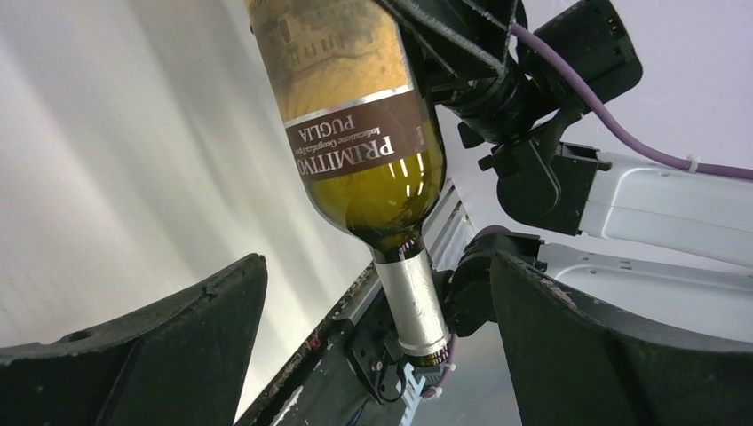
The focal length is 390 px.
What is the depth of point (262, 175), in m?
0.303
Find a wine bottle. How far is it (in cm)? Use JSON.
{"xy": [346, 79], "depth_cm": 15.6}
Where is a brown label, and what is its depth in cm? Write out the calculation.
Position in the image: (346, 142)
Opposite edges: (294, 156), (421, 120)
Size in pixels = sqrt((421 - 294)^2 + (156 - 120)^2) = 132 px
Actual size: about 6.0 cm
Depth = focal length * actual size / size in pixels = 390 * 6.0 / 132 = 17.7 cm
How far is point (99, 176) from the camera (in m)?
0.204
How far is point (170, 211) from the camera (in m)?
0.232
